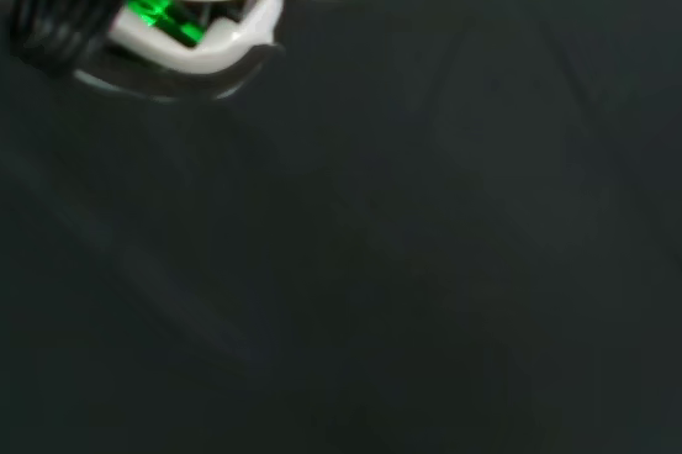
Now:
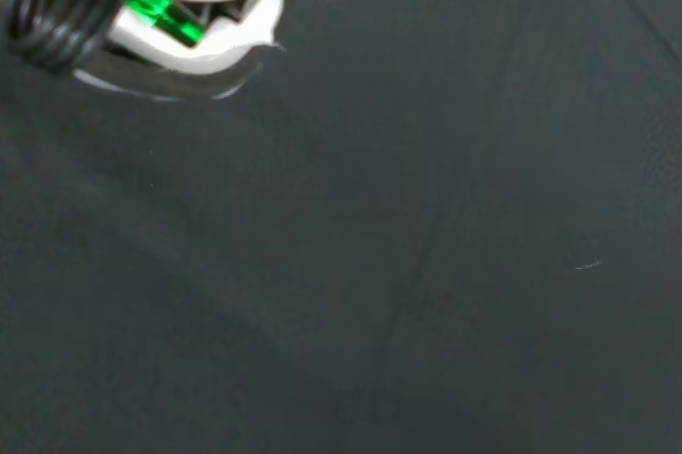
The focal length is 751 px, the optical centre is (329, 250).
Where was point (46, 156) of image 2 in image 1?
out of view
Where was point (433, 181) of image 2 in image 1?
[361, 194]
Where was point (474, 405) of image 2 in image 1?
[376, 409]
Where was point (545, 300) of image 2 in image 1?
[450, 316]
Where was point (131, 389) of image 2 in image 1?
[52, 371]
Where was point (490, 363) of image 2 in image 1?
[395, 371]
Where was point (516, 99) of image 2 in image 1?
[444, 124]
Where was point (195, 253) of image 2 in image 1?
[128, 242]
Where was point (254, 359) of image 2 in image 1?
[176, 351]
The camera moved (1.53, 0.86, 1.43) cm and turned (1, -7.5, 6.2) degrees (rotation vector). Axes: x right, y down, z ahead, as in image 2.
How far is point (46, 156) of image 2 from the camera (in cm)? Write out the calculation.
Same point in image 1: out of view, so can't triangulate
Estimated depth ≈ 32.2 cm
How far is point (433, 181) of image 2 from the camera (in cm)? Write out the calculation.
Same point in image 1: (361, 194)
Lens distortion: small
Corrected for the turn = (361, 194) rotated by (-1, 7.5, -6.2) degrees = (455, 198)
Parallax in x = 455 − 433 = 22 px
Pixels from centre = 455 − 329 = 126 px
Depth = (focal length × move right − pixels from centre × move ahead) / parallax = (751 × 1.53 − 126 × 1.43) / 22 = (1149.03 − 180.18) / 22 = 968.85 / 22 = 44.0 cm
